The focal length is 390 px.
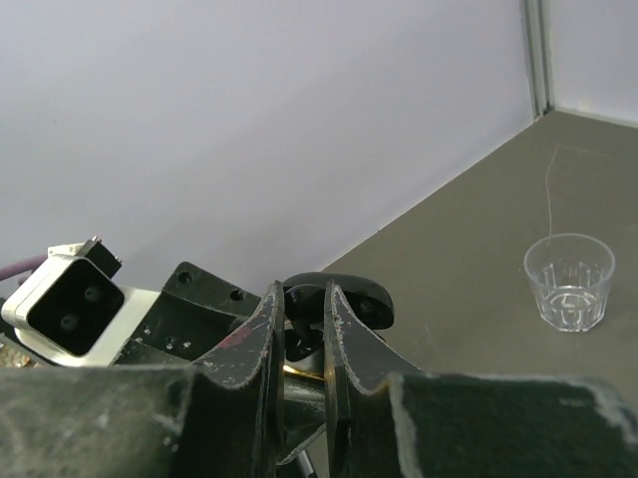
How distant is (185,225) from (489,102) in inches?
24.27

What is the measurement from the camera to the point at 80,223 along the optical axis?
1.884 feet

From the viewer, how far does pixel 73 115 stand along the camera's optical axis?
510 millimetres

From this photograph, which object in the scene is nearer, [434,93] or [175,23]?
[175,23]

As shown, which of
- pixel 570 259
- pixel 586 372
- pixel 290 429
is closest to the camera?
pixel 290 429

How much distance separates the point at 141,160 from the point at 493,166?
602 millimetres

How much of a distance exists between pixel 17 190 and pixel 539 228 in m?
0.741

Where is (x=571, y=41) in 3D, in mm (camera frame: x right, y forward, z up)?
(446, 680, 354)

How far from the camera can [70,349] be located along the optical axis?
19.9 cm

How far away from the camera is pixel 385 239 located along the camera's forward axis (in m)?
0.704

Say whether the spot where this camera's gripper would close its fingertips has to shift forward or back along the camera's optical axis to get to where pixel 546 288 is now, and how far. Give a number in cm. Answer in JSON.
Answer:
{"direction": "forward", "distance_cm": 27.2}

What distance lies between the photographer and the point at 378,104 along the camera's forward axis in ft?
2.200

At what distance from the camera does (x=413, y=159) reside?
75.0cm

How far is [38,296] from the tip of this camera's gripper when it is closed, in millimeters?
137

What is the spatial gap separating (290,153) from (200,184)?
0.506ft

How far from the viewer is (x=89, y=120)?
52.0cm

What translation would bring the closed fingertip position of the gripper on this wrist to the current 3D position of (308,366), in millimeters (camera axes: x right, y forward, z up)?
(-1, 19, -33)

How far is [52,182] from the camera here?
53.6cm

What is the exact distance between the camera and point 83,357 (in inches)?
8.06

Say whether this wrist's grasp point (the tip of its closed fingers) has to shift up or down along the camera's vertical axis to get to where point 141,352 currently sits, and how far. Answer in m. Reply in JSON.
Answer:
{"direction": "down", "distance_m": 0.034}

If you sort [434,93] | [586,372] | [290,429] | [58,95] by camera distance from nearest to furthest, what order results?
[290,429]
[586,372]
[58,95]
[434,93]

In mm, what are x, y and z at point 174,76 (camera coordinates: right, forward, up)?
(-199, 535, 229)

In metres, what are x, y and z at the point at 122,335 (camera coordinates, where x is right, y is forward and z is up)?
(-0.107, 0.211, -0.051)

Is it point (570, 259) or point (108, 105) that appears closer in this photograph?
point (570, 259)

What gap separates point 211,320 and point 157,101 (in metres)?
0.434

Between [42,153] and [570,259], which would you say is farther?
[42,153]
